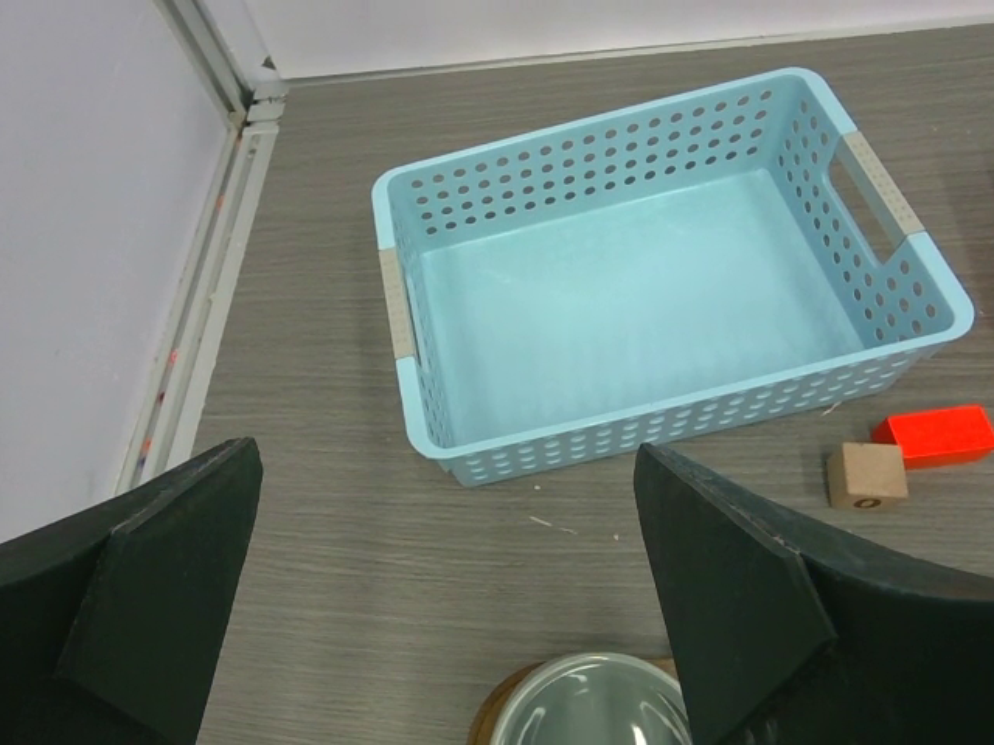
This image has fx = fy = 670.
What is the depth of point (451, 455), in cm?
34.9
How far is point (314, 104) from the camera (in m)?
0.621
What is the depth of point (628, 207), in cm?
49.8
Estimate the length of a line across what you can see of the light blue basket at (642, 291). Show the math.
Physical size ≈ 29.6 cm
Opposite edges: (393, 340), (910, 211)
Size in pixels = √((910 - 393)² + (340 - 211)²) = 533 px
